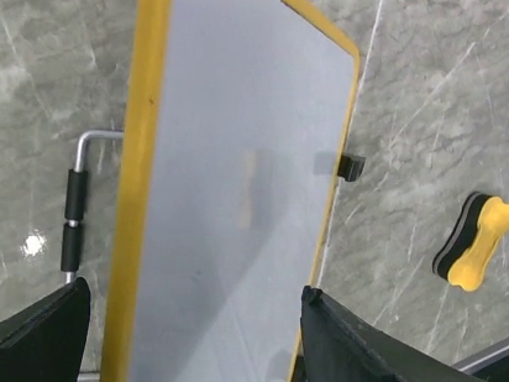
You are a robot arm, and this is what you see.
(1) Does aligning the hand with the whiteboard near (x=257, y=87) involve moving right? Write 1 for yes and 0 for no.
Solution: 1
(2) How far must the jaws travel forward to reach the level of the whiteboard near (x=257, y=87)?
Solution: 2.1 inches
